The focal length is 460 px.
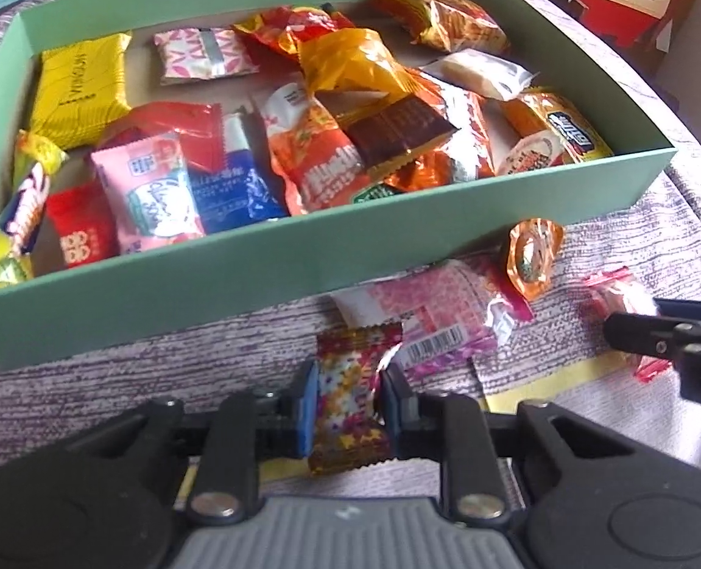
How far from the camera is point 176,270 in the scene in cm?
14.2

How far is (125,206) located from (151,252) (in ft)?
0.162

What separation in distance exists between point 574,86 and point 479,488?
307 mm

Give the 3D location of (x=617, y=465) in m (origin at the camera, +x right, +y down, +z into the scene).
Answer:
(0.047, 0.032, 0.065)

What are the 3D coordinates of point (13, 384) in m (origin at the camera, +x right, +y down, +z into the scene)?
(-0.143, 0.044, 0.150)

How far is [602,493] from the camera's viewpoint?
5.9cm

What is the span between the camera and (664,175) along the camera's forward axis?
289mm

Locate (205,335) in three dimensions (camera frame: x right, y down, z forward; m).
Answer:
(-0.060, 0.021, 0.180)

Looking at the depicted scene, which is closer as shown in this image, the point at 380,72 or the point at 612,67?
the point at 380,72

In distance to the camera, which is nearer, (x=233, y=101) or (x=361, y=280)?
(x=361, y=280)

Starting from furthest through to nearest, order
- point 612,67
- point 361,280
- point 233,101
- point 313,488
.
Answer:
1. point 612,67
2. point 233,101
3. point 361,280
4. point 313,488

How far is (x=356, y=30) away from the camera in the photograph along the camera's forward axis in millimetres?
234

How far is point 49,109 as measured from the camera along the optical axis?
201 mm

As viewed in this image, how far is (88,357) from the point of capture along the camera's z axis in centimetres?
16.5

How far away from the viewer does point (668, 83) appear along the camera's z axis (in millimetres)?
1021

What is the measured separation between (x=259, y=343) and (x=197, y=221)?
5.6 centimetres

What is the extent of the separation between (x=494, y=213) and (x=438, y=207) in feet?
0.118

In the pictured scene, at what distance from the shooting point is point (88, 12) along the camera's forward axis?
0.233 m

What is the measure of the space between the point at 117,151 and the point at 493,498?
191 mm

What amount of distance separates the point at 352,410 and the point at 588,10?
94.5 cm

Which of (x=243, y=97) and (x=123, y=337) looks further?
(x=243, y=97)

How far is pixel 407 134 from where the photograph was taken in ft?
0.692

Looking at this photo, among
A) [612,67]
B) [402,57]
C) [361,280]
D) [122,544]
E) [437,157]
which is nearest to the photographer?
[122,544]
